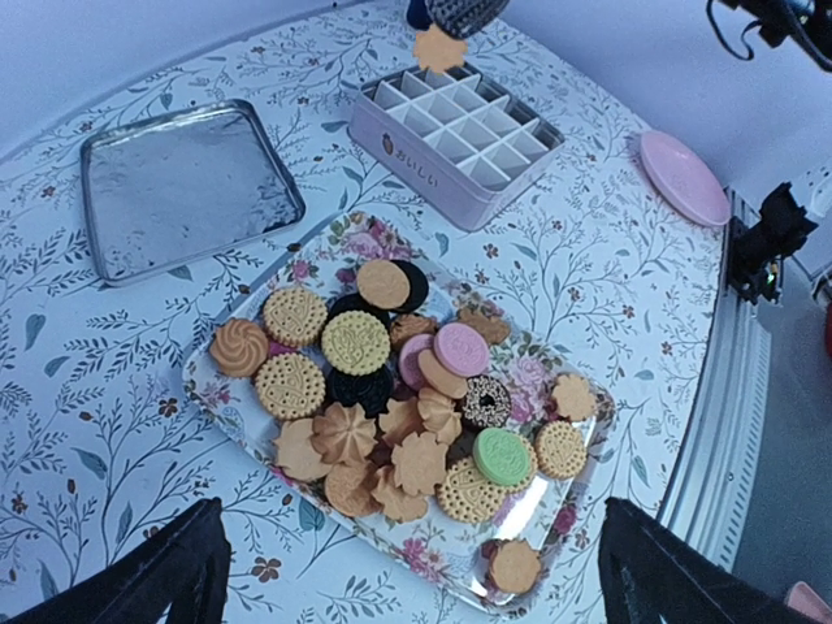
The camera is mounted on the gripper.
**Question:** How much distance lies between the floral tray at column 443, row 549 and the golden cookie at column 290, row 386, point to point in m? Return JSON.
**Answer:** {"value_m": 0.153}

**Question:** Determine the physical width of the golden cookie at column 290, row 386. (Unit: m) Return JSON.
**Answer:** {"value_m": 0.046}

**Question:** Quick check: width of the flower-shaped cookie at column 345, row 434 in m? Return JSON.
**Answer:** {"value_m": 0.037}

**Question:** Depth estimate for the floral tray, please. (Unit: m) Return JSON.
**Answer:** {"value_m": 0.273}

